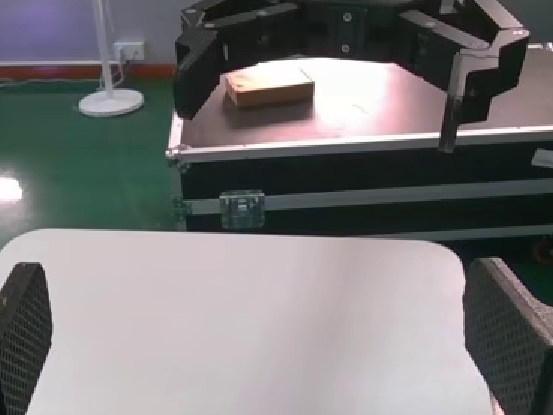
Input: What's the z-distance of the black flight case at 415,150 from the camera, in feet?
Output: 5.6
Input: Distance of point 408,165 from the lens, in feet?
Output: 5.7
Input: Depth of point 50,149 from the viewer, in feet?
Output: 9.5
Input: What is the true 3D distance from the black flight case at 415,150 to point 417,346, in feet?
Output: 3.6
Input: Please report the distance between the lens and point 267,84. Answer in feet.
Output: 6.4
Input: Give the 3D distance separating point 297,408 and point 272,177. Answer in feet.
Output: 3.8
Input: Checking: how far is point 272,177 from my camera right now, in feet?
Output: 5.6
Input: For my depth test, please say which of point 297,408 and point 47,176 is the farther object.
Output: point 47,176
